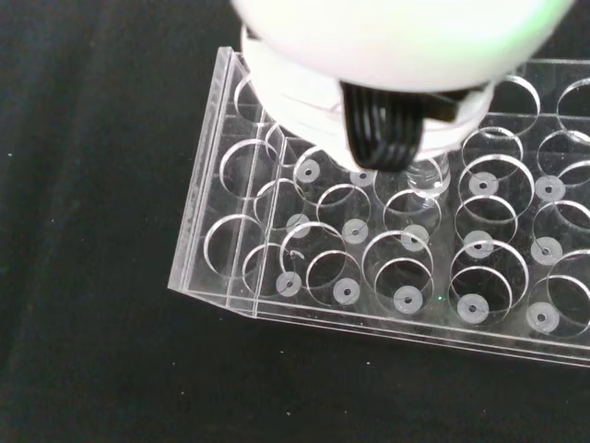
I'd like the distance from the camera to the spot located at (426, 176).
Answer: roughly 8.9 in
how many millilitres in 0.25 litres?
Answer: 250 ml
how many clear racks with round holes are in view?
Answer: There is one clear rack.
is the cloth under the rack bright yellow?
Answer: No, it's black.
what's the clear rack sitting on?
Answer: A black surface.
